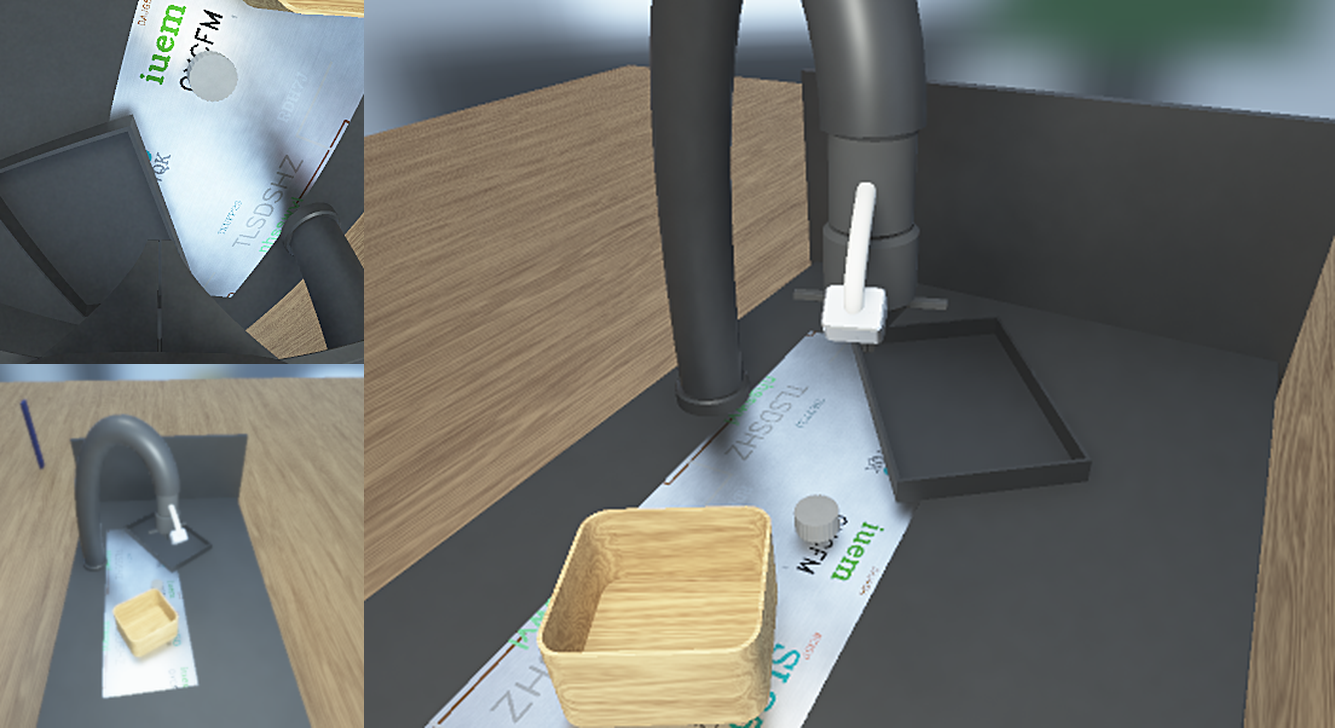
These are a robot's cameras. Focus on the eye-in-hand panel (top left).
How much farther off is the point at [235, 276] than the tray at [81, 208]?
10.6cm.
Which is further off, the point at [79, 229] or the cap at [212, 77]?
The point at [79, 229].
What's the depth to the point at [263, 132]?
29.6cm.
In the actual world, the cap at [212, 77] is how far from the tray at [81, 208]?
21.5cm.
